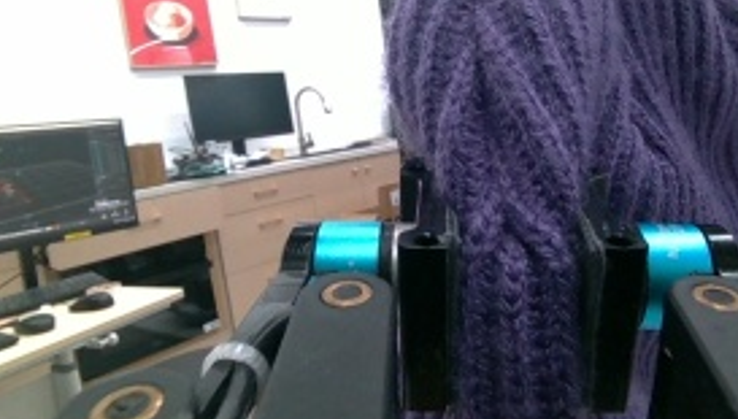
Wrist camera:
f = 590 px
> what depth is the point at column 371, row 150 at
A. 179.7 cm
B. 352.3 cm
B
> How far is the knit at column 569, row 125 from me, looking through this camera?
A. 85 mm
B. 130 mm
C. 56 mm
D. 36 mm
A
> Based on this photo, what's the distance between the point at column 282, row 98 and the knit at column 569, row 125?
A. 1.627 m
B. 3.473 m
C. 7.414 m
B
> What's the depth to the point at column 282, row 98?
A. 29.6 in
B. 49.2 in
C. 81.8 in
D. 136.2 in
D
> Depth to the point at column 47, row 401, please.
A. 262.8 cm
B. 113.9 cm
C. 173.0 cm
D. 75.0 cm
C
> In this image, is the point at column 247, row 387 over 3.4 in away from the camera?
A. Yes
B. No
B
